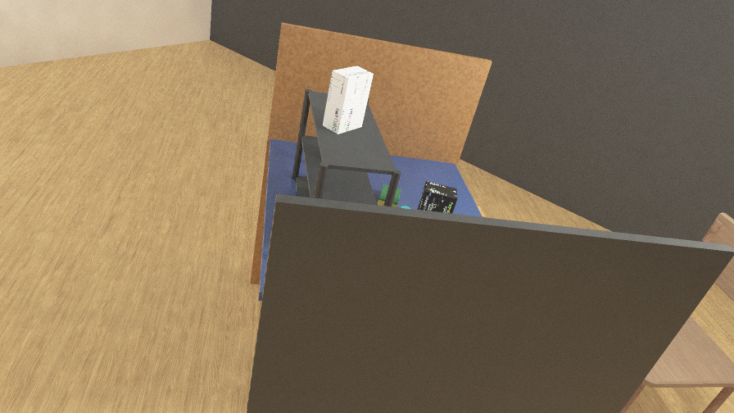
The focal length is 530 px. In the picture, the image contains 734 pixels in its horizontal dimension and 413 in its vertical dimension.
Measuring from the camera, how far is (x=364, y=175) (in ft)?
5.07

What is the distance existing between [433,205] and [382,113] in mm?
536

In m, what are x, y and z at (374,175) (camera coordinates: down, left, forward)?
(-0.109, -0.028, 1.895)

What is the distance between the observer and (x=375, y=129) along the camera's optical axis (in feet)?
4.80

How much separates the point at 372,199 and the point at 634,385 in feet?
2.44

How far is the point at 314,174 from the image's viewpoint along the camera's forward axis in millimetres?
1493

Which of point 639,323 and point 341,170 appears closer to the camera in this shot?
point 639,323

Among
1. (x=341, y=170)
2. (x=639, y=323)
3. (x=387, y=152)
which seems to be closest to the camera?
(x=639, y=323)

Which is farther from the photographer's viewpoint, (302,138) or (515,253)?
(302,138)

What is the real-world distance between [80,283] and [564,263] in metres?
1.96

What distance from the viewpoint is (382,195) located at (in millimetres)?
1711

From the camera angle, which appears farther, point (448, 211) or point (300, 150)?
point (300, 150)

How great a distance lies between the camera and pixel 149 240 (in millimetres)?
2435

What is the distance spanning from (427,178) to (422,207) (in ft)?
1.33

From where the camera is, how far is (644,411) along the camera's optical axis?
7.175ft

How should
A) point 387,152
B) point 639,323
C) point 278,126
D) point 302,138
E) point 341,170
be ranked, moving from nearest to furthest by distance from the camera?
1. point 639,323
2. point 387,152
3. point 341,170
4. point 302,138
5. point 278,126

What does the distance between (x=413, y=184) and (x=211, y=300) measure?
38.57 inches

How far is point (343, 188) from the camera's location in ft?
4.80

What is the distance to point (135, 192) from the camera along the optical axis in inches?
107.17

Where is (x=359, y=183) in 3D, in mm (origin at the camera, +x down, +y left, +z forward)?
(-63, 22, 1499)

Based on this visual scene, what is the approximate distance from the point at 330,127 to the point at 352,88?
0.12 m

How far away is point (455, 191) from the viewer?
62.38 inches

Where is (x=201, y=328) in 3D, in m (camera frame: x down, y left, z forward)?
(0.472, 0.643, 2.071)
